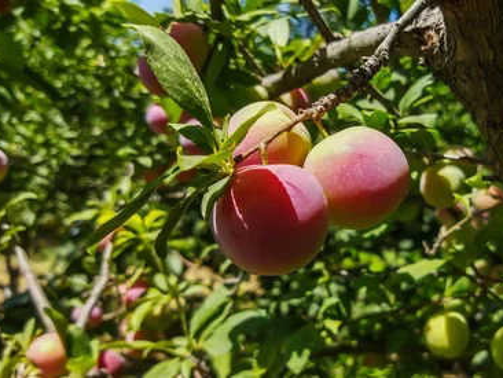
required jaw opening for the plum cluster at pixel (303, 190) ... 0.089 m.
grip width for the unripe plum at pixel (271, 219) ... 0.048 m.
range the plum cluster at pixel (303, 190) to the green leaf at pixel (176, 73) ... 0.072 m.
